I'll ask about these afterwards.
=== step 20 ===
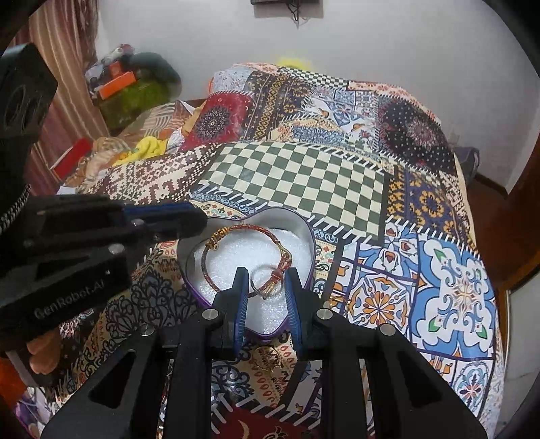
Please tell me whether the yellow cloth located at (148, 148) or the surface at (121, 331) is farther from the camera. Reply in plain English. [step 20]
Probably the yellow cloth located at (148, 148).
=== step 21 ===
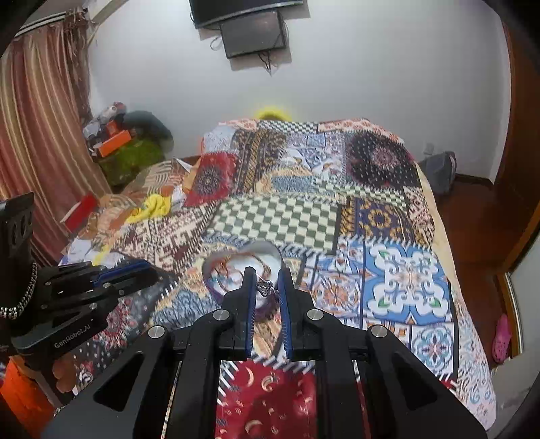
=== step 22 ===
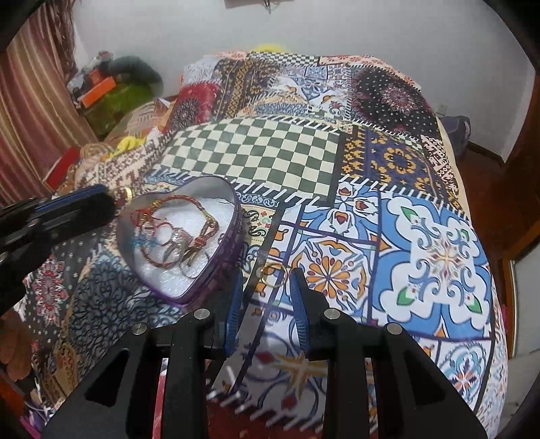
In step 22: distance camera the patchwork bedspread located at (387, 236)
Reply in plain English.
The camera is 0.144m from the patchwork bedspread located at (387, 236).
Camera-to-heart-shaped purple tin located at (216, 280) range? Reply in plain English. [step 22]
That's 0.127m.
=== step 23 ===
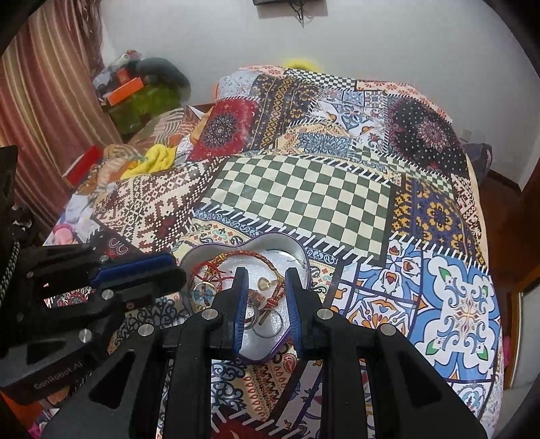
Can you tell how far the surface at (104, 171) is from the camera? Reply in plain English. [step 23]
Looks like 0.709m.
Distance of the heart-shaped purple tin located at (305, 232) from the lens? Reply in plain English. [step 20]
0.155m, roughly.
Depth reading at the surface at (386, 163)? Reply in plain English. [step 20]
It's roughly 0.234m from the lens.
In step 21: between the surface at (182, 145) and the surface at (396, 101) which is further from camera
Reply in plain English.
Farther: the surface at (182, 145)
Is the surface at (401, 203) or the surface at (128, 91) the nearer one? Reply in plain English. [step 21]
Looks like the surface at (401, 203).
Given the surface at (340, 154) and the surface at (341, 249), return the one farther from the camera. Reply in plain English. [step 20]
That would be the surface at (340, 154).
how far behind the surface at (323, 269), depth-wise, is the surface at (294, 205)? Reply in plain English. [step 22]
Something like 0.034m.
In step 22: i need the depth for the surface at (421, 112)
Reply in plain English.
Roughly 0.354m from the viewpoint.
